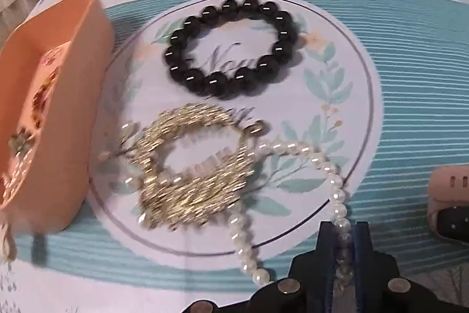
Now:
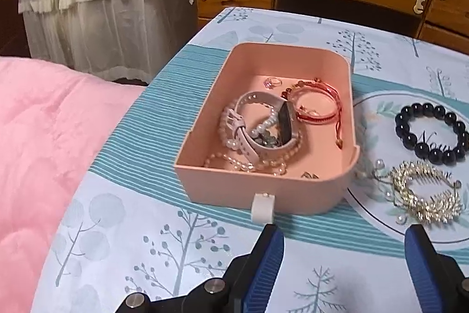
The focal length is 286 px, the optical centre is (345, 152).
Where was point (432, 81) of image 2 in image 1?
out of view
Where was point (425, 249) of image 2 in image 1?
on the gripper
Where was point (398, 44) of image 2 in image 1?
out of view
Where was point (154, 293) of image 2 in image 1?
out of view
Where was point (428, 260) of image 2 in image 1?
on the gripper
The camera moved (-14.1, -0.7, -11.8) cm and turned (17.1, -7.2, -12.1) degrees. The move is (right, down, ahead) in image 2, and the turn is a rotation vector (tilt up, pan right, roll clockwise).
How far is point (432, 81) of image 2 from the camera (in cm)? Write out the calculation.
Match in image 1: out of view, so can't triangulate
Depth by eye ≈ 38.8 cm
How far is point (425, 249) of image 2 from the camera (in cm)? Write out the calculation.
Match in image 1: it moves with the camera, so can't triangulate
Depth by eye ≈ 9.5 cm
